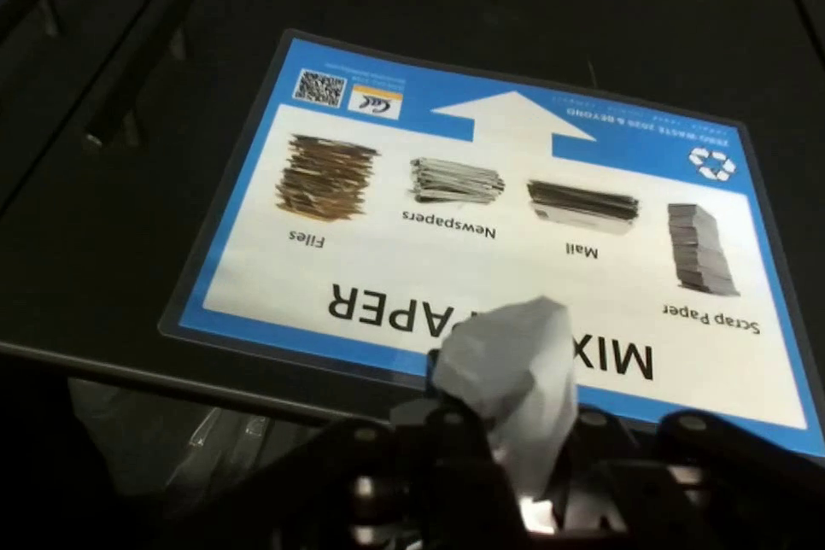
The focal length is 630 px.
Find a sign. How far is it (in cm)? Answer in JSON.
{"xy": [447, 191], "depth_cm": 32.7}
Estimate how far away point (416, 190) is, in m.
0.325
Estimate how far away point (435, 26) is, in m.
0.415
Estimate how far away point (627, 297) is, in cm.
29.9
